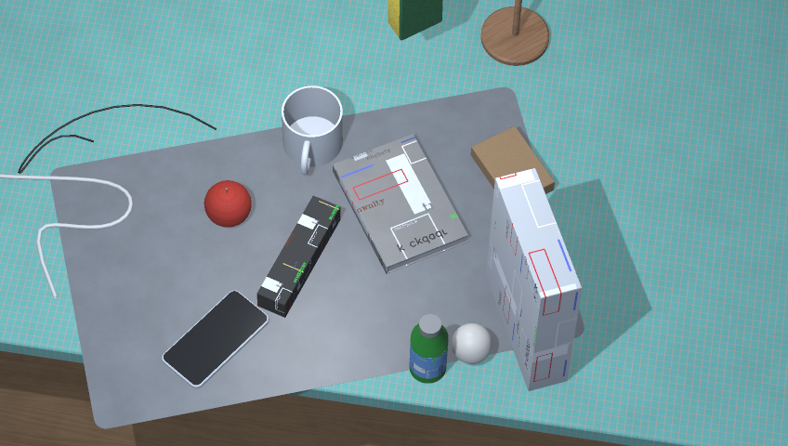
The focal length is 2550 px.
Q: What's the z-distance of the ball at x=471, y=343 from the camera, in feet? Number only.
A: 11
Q: Find the depth of the book at x=400, y=203. Give it in feet. Number only.
A: 12
Q: From where this photo was taken, how far away is the spot at x=472, y=361, in feet? Number only.
A: 12
Q: In this image, is the spot at x=219, y=347 over 7.6 ft away from the camera? Reply YES or NO.
A: YES
Q: Distance of the box at x=298, y=256 from the lens, in feet? Number only.
A: 12
